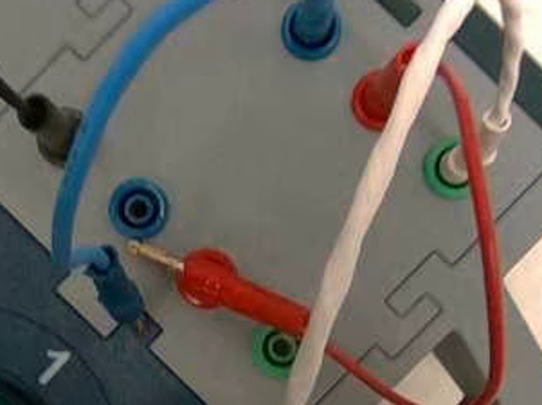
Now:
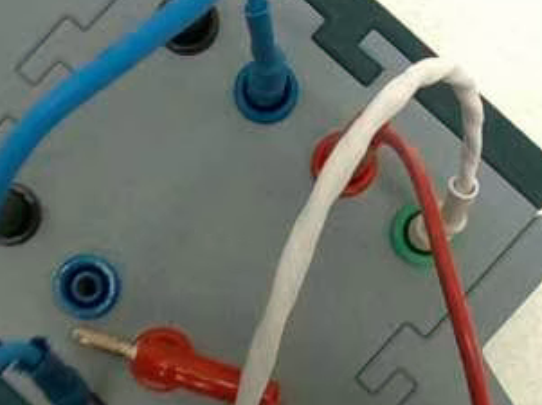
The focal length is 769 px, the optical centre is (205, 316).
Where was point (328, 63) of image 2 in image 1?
[370, 3]
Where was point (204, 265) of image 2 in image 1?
[248, 193]
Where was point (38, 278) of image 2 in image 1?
[93, 200]
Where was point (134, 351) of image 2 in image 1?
[181, 268]
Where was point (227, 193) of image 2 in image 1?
[272, 126]
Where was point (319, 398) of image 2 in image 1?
[351, 320]
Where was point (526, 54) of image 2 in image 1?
out of view
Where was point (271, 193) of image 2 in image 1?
[312, 127]
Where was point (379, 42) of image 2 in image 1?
out of view
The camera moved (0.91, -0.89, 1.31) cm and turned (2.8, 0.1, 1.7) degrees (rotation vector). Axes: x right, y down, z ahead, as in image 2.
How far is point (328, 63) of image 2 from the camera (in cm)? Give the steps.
In image 1: (370, 3)
Lens distortion: small
With the camera's turn undone = (370, 3) rotated by (-2.8, -0.1, -1.7) degrees = (357, 41)
Disparity in x = 357 - 328 = 29 px
Pixels from centre = 357 - 205 = 152 px
Depth = (focal length * move right - pixels from centre * move ahead) / disparity = (769 * 0.91 - 152 * 1.31) / 29 = (699.79 - 199.12) / 29 = 500.67 / 29 = 17.3 cm
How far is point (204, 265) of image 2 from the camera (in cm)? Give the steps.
In image 1: (248, 193)
Lens distortion: small
With the camera's turn undone = (248, 193) rotated by (-2.8, -0.1, -1.7) degrees = (243, 230)
Disparity in x = 243 - 204 = 39 px
Pixels from centre = 243 - 205 = 38 px
Depth = (focal length * move right - pixels from centre * move ahead) / disparity = (769 * 0.91 - 38 * 1.31) / 39 = (699.79 - 49.78) / 39 = 650.01 / 39 = 16.7 cm
